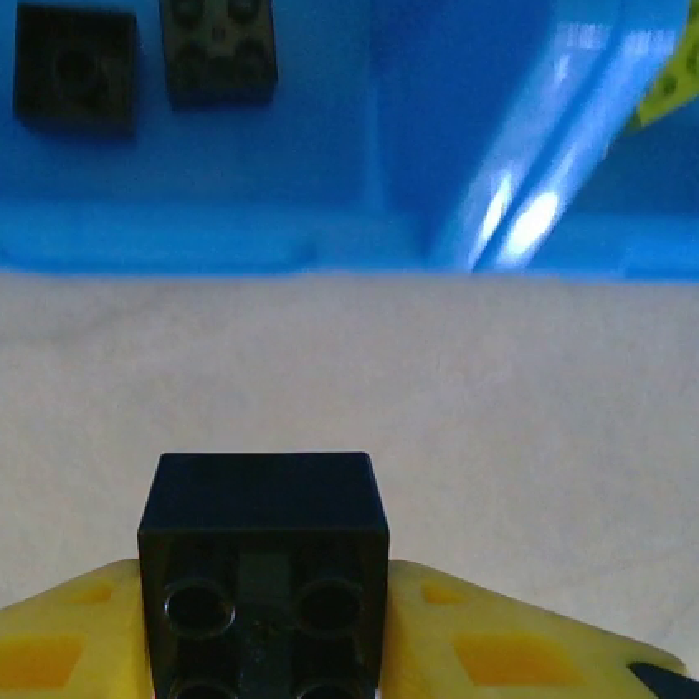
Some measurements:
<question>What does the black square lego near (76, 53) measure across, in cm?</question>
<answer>Best guess: 3.2 cm.</answer>
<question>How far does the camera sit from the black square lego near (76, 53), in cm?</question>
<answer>I'd say 17.8 cm.</answer>
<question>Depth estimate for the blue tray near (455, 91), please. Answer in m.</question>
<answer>The depth is 0.139 m.</answer>
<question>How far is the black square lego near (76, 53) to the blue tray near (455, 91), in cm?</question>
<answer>10.4 cm or so.</answer>
